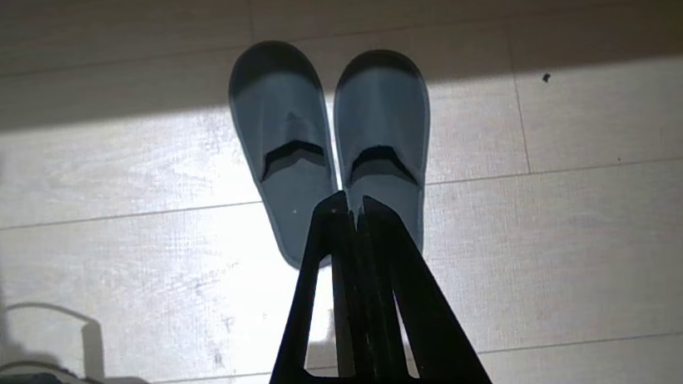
the spot at (30,17) distance to camera (mm): 671
3D dist the spot at (490,111) to the spot at (155,156) (mm): 398
spatial distance the spot at (552,184) to the spot at (30,17) (mm): 669
sensor-to-spot at (580,102) distance (mm): 648
